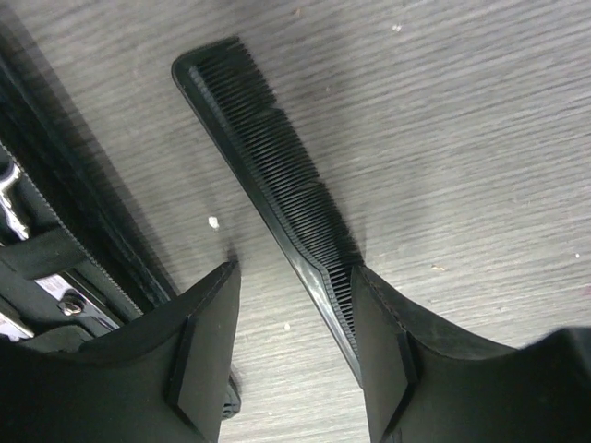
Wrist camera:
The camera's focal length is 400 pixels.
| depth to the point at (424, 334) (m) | 0.080 |
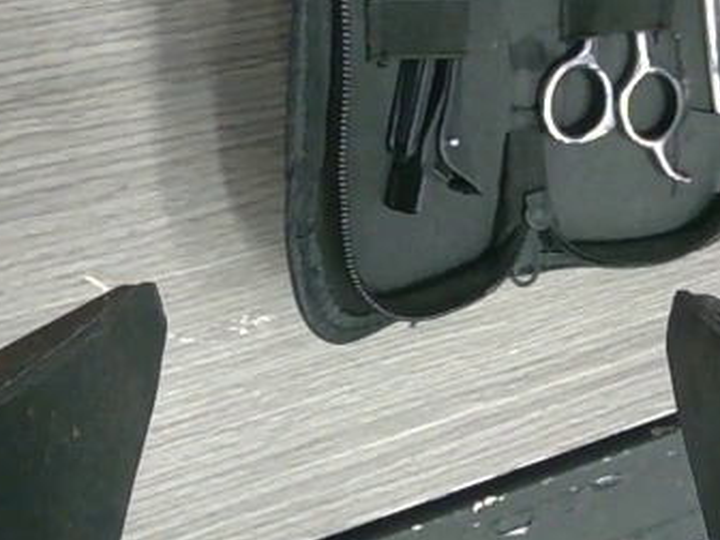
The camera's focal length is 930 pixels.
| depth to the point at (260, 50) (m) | 0.261 |
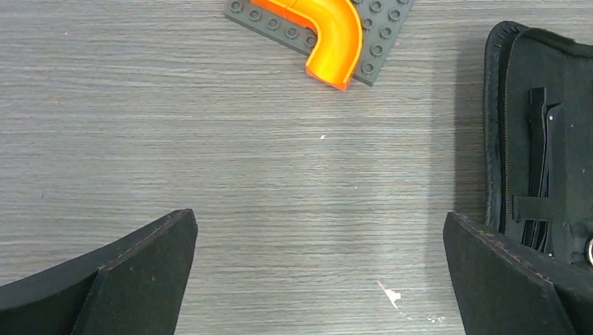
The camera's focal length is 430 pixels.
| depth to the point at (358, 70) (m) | 0.326 |
